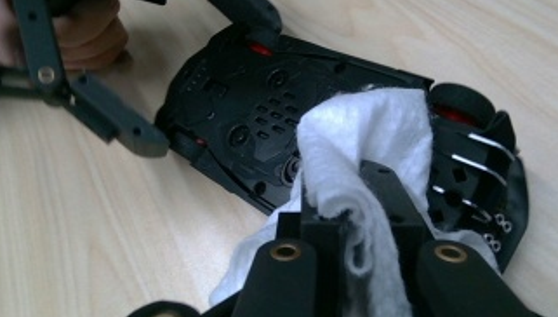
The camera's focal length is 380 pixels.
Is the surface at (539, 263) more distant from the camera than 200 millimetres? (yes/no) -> No
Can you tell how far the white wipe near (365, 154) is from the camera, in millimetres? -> Around 95 millimetres
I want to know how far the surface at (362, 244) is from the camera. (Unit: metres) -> Around 0.073 metres
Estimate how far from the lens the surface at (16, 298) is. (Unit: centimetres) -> Around 18.4 centimetres
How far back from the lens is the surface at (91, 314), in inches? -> Around 6.5 inches
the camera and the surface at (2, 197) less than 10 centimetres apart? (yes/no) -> No
